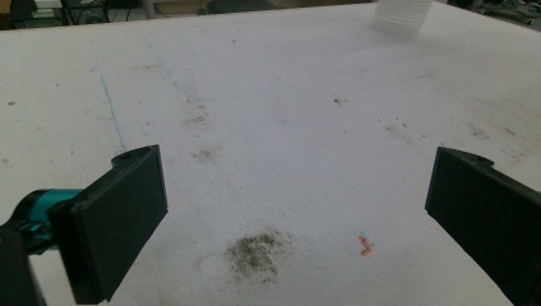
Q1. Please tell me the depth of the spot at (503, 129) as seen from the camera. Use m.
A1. 0.234 m

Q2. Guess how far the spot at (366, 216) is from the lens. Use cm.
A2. 15.3 cm

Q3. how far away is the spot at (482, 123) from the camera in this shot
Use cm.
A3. 24.0 cm

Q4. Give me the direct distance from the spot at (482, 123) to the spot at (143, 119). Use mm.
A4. 280 mm

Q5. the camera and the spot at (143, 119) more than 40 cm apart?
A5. no

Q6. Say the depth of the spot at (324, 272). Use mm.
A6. 127 mm

